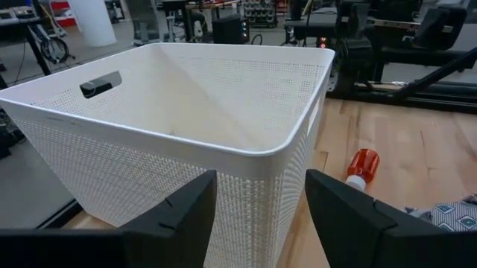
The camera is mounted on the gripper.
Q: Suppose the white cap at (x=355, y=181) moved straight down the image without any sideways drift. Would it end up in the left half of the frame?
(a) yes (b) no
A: b
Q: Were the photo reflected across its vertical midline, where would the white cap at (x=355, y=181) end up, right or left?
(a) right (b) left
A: b
